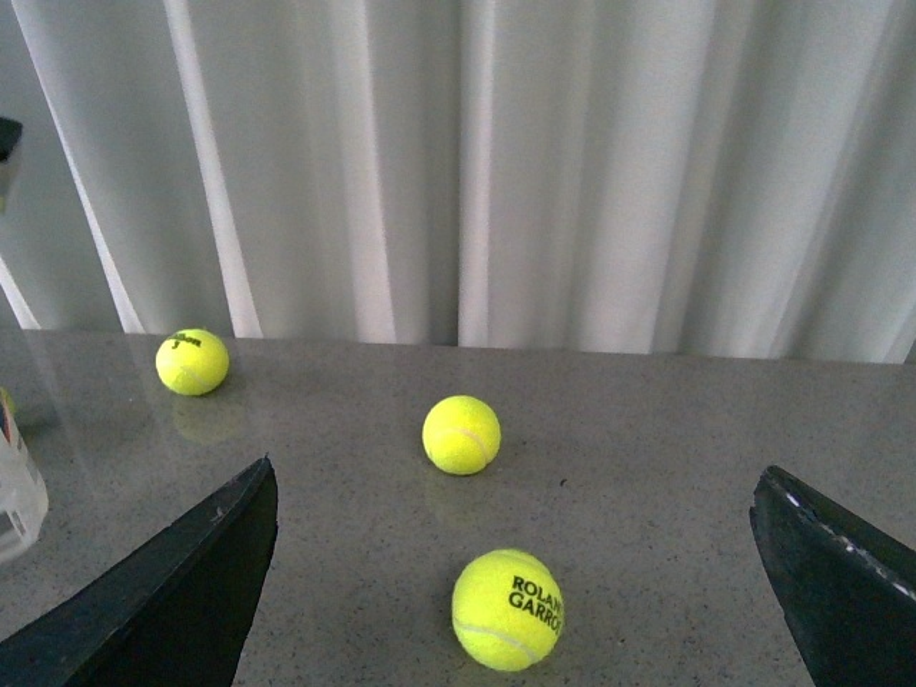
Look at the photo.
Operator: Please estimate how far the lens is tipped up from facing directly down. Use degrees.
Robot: 61 deg
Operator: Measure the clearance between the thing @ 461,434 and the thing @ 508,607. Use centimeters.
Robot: 12.6 cm
